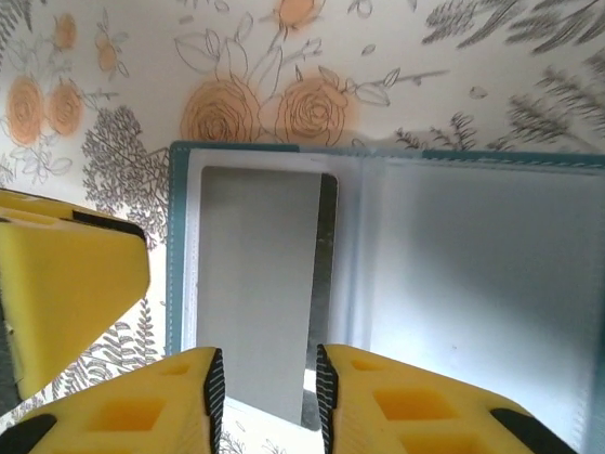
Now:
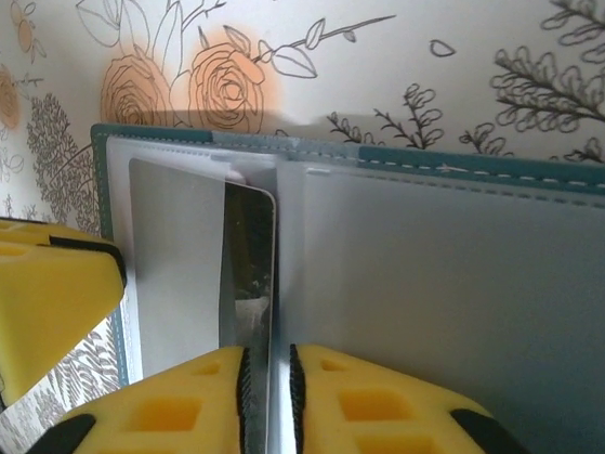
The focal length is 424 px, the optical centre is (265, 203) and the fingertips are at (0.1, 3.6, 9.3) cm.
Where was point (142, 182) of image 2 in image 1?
[214, 186]
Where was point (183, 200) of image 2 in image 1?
[255, 197]
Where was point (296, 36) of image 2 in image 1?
[376, 77]
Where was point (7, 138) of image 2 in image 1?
[55, 143]
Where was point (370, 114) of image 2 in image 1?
[427, 130]
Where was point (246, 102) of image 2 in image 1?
[329, 119]
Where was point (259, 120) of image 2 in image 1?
[338, 133]
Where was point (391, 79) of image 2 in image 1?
[442, 109]
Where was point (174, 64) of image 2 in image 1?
[268, 90]
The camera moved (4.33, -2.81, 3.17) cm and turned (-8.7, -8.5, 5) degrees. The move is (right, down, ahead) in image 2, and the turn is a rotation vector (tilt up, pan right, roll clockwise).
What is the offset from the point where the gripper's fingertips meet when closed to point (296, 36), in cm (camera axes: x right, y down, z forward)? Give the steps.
Match in image 1: (376, 77)
Lens distortion: small
With the camera's turn undone = (376, 77) rotated by (8.7, 8.5, -5) degrees = (440, -19)
Disparity in x = 440 − 296 = 144 px
Pixels from centre = 440 − 265 = 175 px
Depth = (focal length × move right − pixels from centre × move ahead) / disparity = (424 × 4.33 − 175 × 3.17) / 144 = (1835.92 − 554.75) / 144 = 1281.17 / 144 = 8.9 cm
Right of the camera = (x − centre x) × depth / focal length = (296 − 265) × 8.9 / 424 = 0.7 cm
Down from the camera = (y − centre y) × depth / focal length = (36 − 203) × 8.9 / 424 = -3.5 cm
From the fingertips = (right, down, depth) − fingertips = (0.7, -3.5, 8.9) − (0.1, 3.6, 9.3) = (0.6, -7.1, -0.4) cm
If I closed now, would that point be between the fingertips? no
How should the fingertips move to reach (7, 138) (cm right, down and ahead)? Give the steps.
Match in image 1: (55, 143)
Lens distortion: small
With the camera's turn undone = (55, 143) rotated by (8.7, 8.5, -5) degrees = (117, 97)
Disparity in x = 117 − 7 = 110 px
Pixels from centre = 117 − 265 = -148 px
Depth = (focal length × move right − pixels from centre × move ahead) / disparity = (424 × 4.33 − (-148) × 3.17) / 110 = (1835.92 − (-469.16)) / 110 = 2305.08 / 110 = 21.0 cm
Right of the camera = (x − centre x) × depth / focal length = (7 − 265) × 21.0 / 424 = -12.8 cm
Down from the camera = (y − centre y) × depth / focal length = (138 − 203) × 21.0 / 424 = -3.2 cm
From the fingertips = (right, down, depth) − fingertips = (-12.8, -3.2, 21.0) − (0.1, 3.6, 9.3) = (-12.9, -6.8, 11.7) cm
If I closed now, would that point be between the fingertips? no
